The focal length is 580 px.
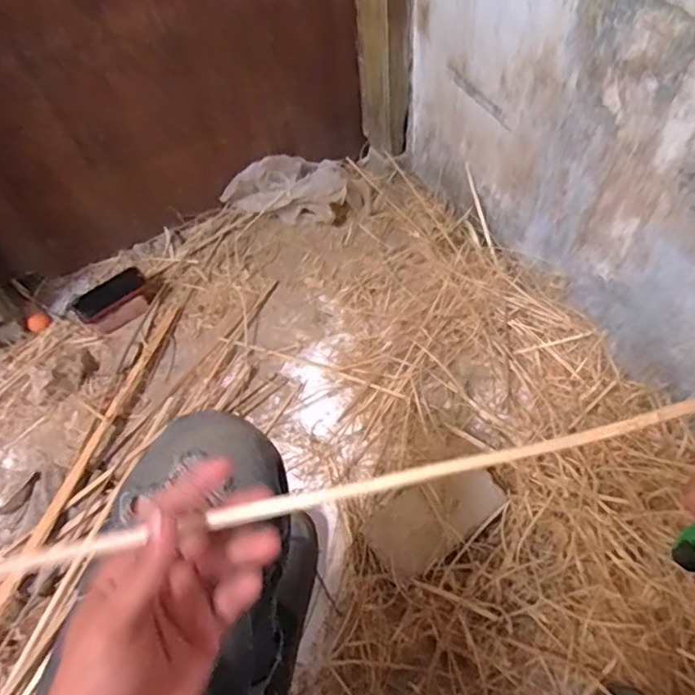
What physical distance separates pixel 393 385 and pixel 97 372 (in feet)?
1.760

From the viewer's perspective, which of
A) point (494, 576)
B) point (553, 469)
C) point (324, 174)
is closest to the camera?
point (494, 576)

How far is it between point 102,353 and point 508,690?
0.884 m

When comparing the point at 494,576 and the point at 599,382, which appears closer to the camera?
the point at 494,576

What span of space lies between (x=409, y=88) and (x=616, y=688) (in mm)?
1080

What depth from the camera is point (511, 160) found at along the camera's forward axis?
38.46 inches

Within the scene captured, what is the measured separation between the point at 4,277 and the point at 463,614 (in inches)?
40.41

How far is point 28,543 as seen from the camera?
2.984 ft

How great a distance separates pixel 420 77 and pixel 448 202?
0.246m

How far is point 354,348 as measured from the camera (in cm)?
106.6

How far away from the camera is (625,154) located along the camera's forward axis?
743 millimetres

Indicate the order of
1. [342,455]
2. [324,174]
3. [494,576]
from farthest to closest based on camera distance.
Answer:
[324,174] > [342,455] > [494,576]

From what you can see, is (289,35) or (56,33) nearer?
(56,33)

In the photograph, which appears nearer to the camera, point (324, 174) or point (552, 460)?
point (552, 460)

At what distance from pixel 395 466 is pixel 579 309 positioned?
41.8cm

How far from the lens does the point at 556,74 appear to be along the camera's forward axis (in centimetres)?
78.8

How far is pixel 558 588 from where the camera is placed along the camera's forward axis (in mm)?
782

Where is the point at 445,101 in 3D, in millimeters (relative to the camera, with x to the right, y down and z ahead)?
(185, -452, 1056)

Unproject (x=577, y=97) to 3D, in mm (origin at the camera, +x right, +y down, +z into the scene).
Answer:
(320, -345, 774)

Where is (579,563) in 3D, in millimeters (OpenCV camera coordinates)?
(334, 310, 788)

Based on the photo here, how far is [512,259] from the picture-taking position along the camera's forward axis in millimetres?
1063

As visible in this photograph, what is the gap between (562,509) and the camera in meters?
0.824

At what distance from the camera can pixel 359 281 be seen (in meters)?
1.137
